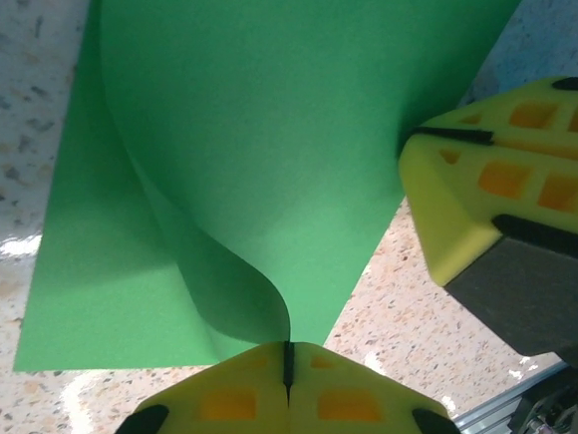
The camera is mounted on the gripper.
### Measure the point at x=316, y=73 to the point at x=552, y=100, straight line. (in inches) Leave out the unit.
2.4

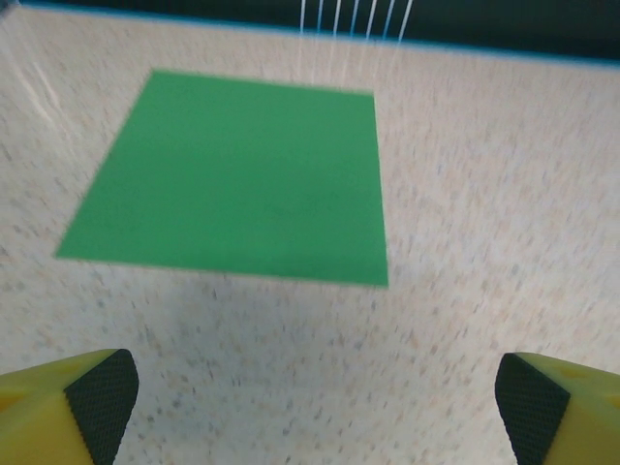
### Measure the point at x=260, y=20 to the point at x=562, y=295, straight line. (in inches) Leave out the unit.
15.4

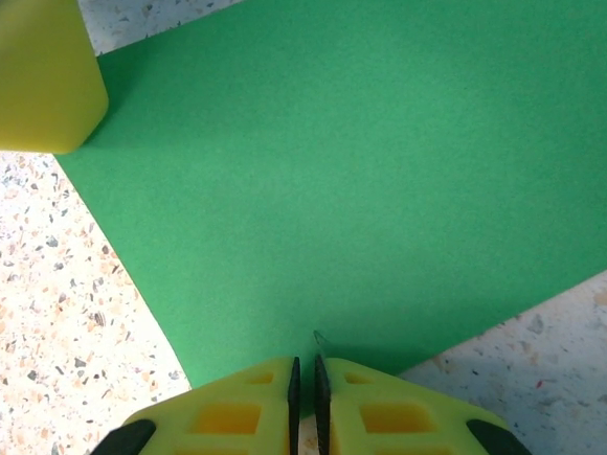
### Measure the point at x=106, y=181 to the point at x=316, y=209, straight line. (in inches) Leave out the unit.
2.6

